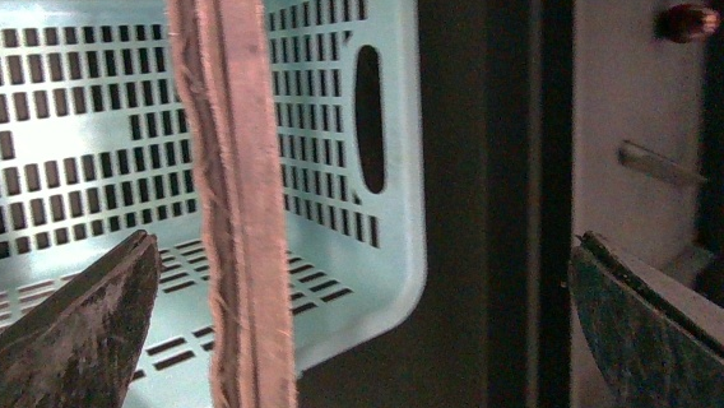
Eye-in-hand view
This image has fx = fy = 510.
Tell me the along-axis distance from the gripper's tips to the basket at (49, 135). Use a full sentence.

Measured along the approach axis, the fingertips are short of the basket at (49, 135) by 24.4 cm.

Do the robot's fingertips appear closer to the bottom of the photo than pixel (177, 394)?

No.

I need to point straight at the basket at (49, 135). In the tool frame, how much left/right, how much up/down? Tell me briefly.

Shift 20.6 cm left and 11.8 cm down.

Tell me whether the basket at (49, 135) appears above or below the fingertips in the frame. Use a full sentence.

The basket at (49, 135) appears above the fingertips in the frame.

